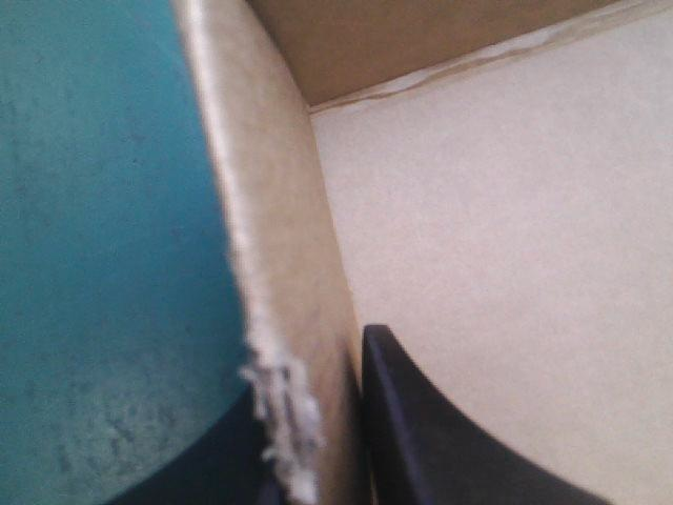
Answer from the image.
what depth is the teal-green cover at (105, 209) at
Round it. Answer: 18 cm
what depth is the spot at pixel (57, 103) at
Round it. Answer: 18 cm
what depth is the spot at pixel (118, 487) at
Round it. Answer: 17 cm
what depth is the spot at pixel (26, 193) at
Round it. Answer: 18 cm
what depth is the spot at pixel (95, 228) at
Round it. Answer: 18 cm
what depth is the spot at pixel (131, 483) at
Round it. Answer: 17 cm
